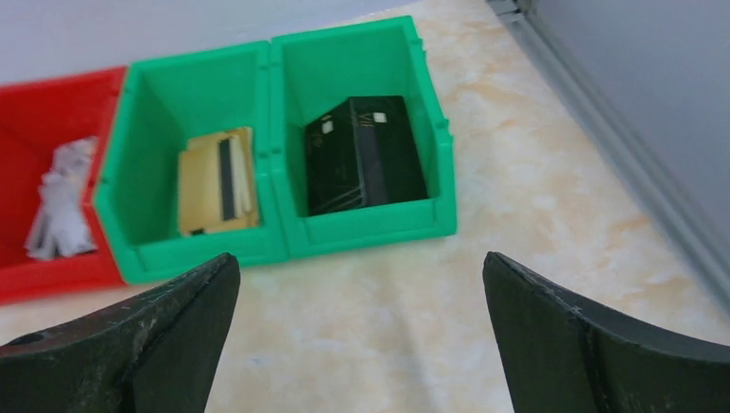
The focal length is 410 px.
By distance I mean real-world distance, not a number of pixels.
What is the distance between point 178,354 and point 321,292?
0.205 metres

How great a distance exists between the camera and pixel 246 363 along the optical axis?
0.932ft

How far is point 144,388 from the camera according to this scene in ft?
0.285

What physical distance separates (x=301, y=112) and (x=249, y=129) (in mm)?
56

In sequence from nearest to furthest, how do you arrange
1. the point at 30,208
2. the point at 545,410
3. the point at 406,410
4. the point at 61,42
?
the point at 545,410
the point at 406,410
the point at 30,208
the point at 61,42

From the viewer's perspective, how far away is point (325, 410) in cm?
26.4

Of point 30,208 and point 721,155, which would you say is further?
point 30,208

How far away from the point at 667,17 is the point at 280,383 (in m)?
0.400

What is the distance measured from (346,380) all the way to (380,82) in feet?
0.821

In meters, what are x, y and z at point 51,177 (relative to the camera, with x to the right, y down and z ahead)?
(-0.292, -0.027, 0.381)

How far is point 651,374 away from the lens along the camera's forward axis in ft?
0.201

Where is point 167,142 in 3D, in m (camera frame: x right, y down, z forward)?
(-0.176, -0.058, 0.367)

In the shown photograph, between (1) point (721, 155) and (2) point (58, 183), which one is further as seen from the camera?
(2) point (58, 183)

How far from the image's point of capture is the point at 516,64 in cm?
40.9

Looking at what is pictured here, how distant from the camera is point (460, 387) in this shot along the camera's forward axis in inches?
10.34

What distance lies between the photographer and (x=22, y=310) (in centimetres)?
32.1

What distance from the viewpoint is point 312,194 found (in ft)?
1.075

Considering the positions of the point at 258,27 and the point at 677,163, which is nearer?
the point at 677,163

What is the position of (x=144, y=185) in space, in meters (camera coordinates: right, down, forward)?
(-0.172, -0.016, 0.320)

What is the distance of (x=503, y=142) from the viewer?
36.0 cm

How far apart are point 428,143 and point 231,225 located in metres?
0.167

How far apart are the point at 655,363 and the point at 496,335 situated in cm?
7.6

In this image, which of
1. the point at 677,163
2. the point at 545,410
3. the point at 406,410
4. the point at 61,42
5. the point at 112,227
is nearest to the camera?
the point at 545,410
